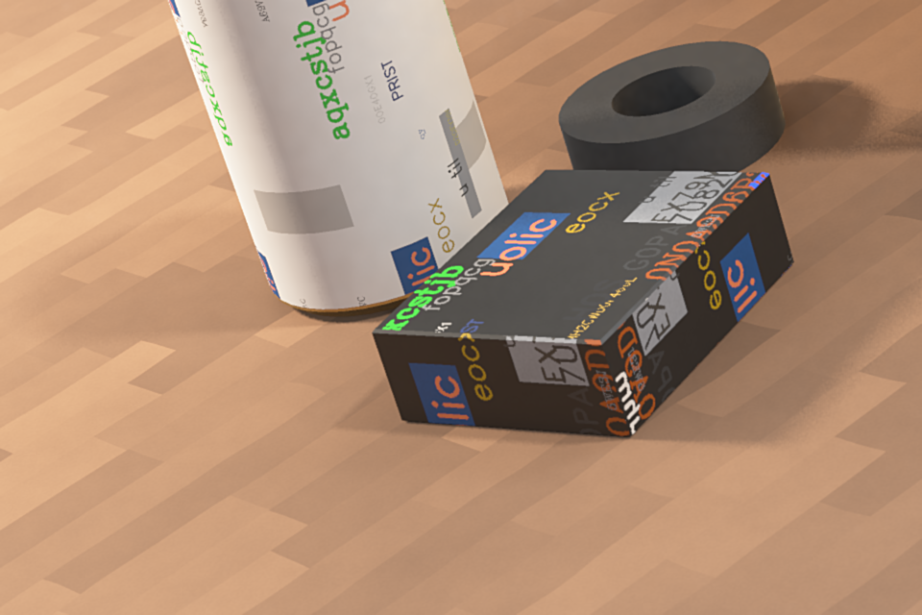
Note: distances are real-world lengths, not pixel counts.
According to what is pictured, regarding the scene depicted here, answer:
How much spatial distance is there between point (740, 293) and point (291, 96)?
0.452 ft

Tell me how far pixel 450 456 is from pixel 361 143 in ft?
0.354

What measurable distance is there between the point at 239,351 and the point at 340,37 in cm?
10.2

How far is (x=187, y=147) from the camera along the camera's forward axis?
1.141 m

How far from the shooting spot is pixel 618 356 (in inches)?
34.28

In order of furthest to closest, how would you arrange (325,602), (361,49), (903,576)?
(361,49)
(325,602)
(903,576)

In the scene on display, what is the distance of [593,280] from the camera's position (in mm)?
897

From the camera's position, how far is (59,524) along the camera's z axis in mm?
928

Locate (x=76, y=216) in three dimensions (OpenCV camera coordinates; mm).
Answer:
(-125, -29, 1116)

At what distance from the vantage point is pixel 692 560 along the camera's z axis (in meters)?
0.816

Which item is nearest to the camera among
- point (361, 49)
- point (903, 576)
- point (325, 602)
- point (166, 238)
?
point (903, 576)

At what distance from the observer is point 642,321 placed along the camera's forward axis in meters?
0.879

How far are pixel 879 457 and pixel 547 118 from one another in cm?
27.0

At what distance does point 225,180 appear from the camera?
110.7cm

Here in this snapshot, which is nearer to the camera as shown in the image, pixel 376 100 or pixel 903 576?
pixel 903 576

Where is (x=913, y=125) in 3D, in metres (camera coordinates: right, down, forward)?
(0.130, -0.052, 0.993)

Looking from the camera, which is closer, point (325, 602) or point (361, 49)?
point (325, 602)

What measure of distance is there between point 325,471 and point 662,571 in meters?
0.128

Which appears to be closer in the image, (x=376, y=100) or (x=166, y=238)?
(x=376, y=100)

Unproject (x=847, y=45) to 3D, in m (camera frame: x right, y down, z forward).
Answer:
(0.119, -0.080, 1.057)

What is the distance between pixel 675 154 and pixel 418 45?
3.35 inches

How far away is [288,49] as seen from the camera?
946mm

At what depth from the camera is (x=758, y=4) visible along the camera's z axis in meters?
1.107
